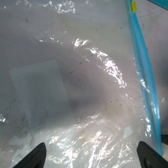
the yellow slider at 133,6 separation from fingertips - 203 mm.
